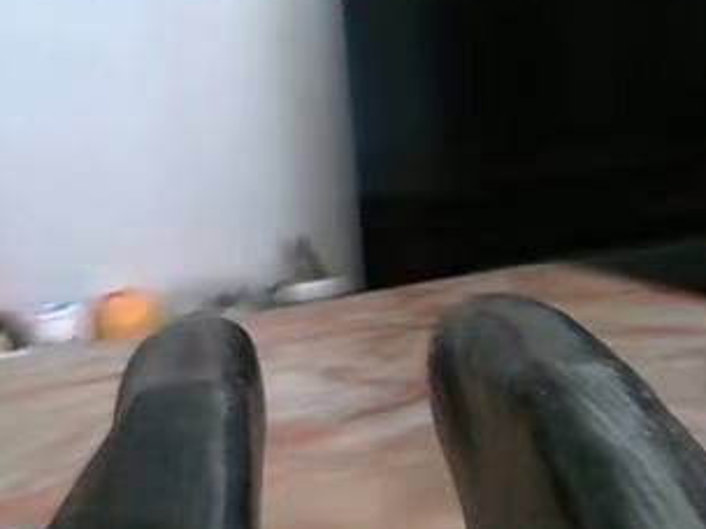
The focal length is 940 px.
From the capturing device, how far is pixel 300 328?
839 millimetres

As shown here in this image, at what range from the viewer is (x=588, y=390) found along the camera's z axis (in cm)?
7.5

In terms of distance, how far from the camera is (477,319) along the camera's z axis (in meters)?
0.093

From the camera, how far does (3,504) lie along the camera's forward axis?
492 millimetres

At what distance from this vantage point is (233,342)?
3.67 inches

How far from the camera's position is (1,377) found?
2.564 feet

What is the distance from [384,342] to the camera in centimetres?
78.4

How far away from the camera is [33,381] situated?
30.71 inches
